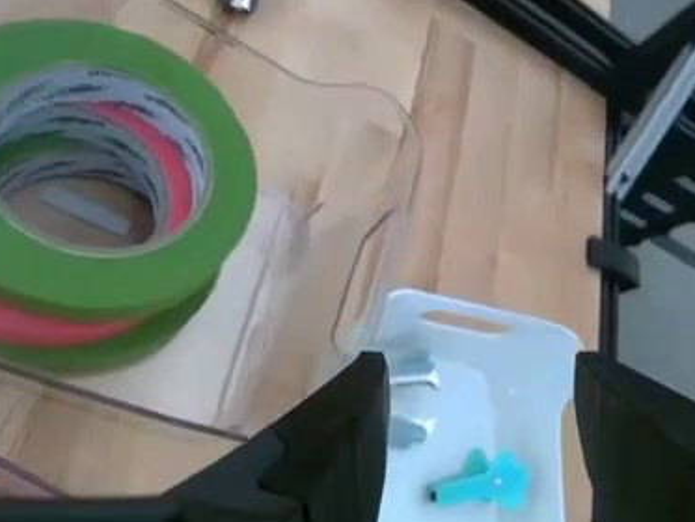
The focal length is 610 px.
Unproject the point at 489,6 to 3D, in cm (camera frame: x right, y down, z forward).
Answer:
(12.1, -21.6, 50.4)

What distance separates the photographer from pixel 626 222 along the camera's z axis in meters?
0.700

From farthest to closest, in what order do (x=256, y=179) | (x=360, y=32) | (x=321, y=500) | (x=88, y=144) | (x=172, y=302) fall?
(x=360, y=32) → (x=88, y=144) → (x=256, y=179) → (x=172, y=302) → (x=321, y=500)

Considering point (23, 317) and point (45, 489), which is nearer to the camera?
point (23, 317)

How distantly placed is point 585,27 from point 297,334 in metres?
0.412

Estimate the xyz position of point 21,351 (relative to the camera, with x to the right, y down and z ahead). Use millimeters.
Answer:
(-138, 39, 278)

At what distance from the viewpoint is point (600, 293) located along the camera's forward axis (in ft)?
1.524

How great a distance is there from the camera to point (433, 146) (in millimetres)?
435

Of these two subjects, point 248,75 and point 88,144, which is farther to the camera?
point 248,75

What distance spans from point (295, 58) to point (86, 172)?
0.159m

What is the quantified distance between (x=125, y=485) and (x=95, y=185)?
0.477ft

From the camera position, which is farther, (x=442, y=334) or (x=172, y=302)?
(x=442, y=334)

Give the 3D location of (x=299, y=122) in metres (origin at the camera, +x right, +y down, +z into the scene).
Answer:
(-0.029, -0.088, 0.392)

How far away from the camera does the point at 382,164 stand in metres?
0.410

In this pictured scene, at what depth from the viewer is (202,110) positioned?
273 mm

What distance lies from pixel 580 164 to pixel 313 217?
0.264m

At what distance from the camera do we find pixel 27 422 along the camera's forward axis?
0.279 meters

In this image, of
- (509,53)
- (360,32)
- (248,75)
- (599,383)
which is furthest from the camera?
(509,53)

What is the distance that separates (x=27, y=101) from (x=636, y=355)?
176.2cm

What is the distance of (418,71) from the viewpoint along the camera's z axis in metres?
0.453

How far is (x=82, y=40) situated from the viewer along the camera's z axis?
0.261 m

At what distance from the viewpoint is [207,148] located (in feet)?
0.882

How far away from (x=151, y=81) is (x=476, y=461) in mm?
268
